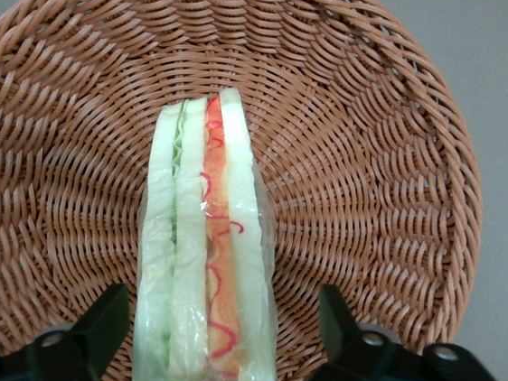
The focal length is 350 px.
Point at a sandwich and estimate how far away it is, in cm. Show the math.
Location: (205, 256)
Edge pixels: (139, 240), (273, 240)
Apparent span = 273 - 139 = 134 px
Physical span ≈ 5.5 cm
Depth = focal length · physical span / apparent span = 350 · 5.5 / 134 = 14.4 cm
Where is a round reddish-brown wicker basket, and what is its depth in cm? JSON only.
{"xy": [368, 157], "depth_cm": 22.3}
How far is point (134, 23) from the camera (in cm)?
19.1
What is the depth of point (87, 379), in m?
0.08
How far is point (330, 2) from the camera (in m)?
0.17
